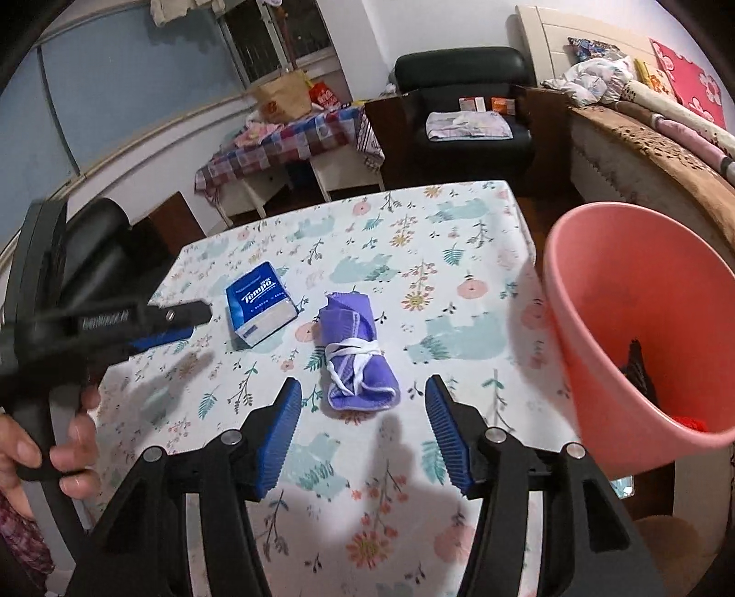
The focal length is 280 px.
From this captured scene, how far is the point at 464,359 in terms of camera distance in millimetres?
163

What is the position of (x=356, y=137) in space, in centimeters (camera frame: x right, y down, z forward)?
(-4.4, -83.6, 117.1)

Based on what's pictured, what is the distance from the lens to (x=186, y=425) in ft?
0.601

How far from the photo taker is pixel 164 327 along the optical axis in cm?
14.4

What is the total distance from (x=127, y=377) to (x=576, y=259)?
1.622 feet

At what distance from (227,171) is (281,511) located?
189.8cm

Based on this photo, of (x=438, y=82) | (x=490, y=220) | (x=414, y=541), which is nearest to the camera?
(x=414, y=541)

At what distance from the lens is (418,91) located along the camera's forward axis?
1.168 m

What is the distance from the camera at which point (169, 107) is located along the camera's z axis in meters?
1.170

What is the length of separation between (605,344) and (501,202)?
21.5 cm

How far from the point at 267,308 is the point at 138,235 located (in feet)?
3.491

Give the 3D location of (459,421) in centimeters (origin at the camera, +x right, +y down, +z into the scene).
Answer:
(3.0, 3.6, 8.3)

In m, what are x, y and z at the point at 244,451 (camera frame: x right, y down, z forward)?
(-0.036, 0.041, 0.071)

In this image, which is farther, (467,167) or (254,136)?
(254,136)

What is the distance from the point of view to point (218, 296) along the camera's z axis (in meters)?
0.300

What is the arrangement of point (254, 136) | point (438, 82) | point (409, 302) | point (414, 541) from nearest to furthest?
point (414, 541) → point (409, 302) → point (438, 82) → point (254, 136)

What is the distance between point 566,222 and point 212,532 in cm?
25.3

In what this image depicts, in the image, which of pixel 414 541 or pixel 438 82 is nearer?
pixel 414 541

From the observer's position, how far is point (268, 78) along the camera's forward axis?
161.9 cm

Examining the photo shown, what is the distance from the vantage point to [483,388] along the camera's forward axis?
0.146 m

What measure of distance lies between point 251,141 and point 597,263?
173.1 centimetres

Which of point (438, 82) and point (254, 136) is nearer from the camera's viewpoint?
point (438, 82)

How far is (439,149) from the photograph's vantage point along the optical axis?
1024 mm
